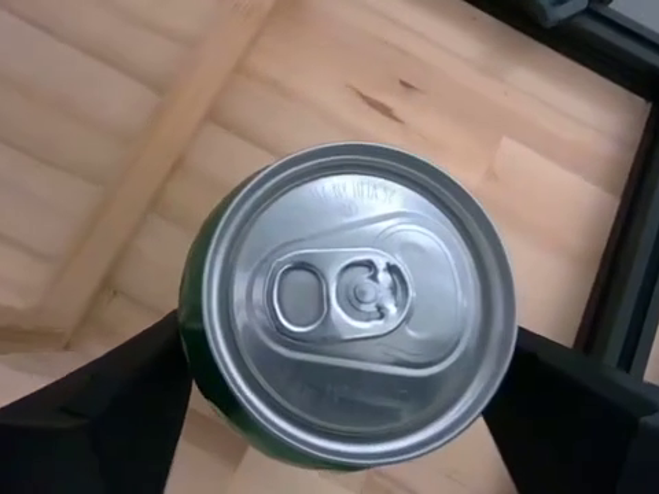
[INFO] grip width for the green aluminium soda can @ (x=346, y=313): 6 cm
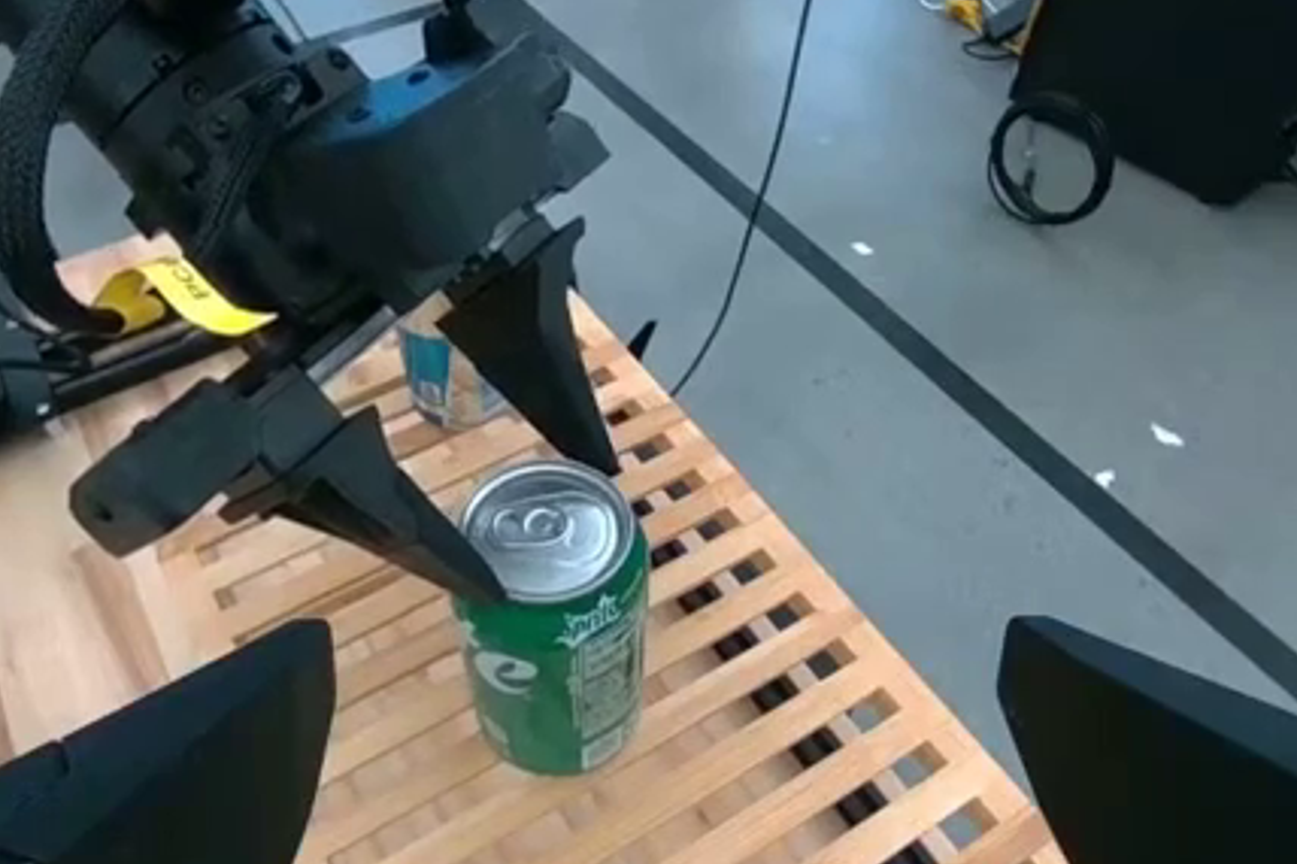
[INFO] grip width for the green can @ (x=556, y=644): 6 cm
